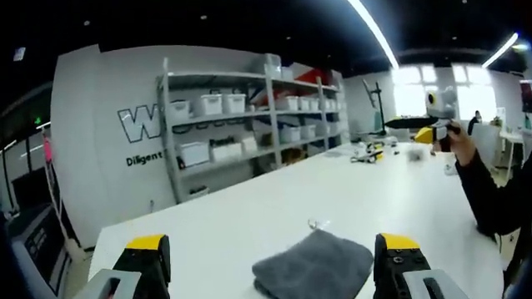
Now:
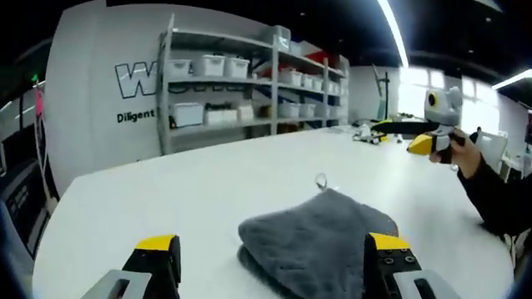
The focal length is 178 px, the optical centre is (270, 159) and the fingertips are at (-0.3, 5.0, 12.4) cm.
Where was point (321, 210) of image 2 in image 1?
[309, 248]
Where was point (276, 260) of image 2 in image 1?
[277, 286]
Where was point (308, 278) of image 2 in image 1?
[298, 294]
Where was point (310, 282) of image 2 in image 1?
[298, 297]
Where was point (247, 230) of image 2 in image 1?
[257, 269]
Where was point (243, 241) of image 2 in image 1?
[256, 276]
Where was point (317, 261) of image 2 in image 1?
[304, 284]
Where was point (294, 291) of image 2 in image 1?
out of view
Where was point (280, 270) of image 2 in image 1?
[280, 292]
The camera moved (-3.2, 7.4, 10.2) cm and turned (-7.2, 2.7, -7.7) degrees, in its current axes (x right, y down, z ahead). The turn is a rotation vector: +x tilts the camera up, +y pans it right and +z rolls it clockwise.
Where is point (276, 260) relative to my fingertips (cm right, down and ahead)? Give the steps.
Match in image 1: (277, 286)
Lens distortion: too large to triangulate
Depth ≈ 16.4 cm
Right of the camera ≈ 0.7 cm
Down from the camera ≈ 10.5 cm
Offset = (right, down, depth) − fingertips = (0.7, 10.5, 16.4) − (-0.3, 5.0, 12.4) = (1.0, 5.5, 4.0) cm
Between the fingers? no
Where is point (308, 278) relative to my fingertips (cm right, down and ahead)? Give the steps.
Match in image 1: (298, 294)
Lens distortion: too large to triangulate
Depth ≈ 14.2 cm
Right of the camera ≈ 3.8 cm
Down from the camera ≈ 11.6 cm
Offset = (right, down, depth) − fingertips = (3.8, 11.6, 14.2) − (-0.3, 5.0, 12.4) = (4.1, 6.6, 1.8) cm
Between the fingers? no
